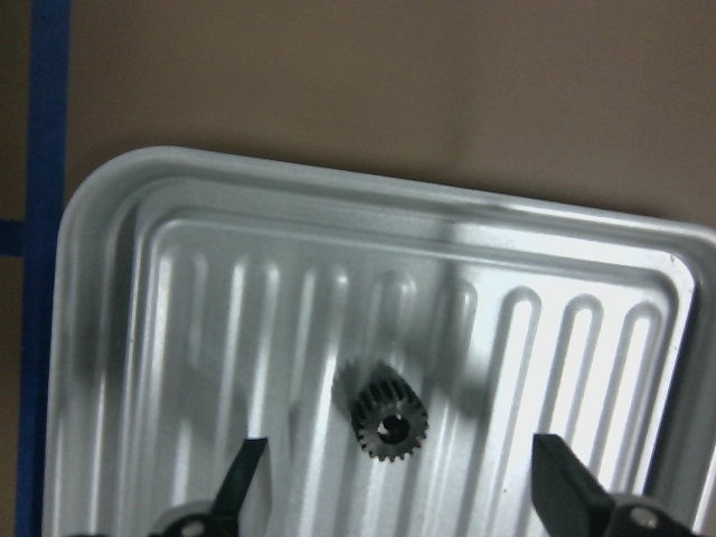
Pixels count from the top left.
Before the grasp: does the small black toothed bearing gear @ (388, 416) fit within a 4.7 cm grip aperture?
yes
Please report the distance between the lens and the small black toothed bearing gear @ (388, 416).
15.6 cm
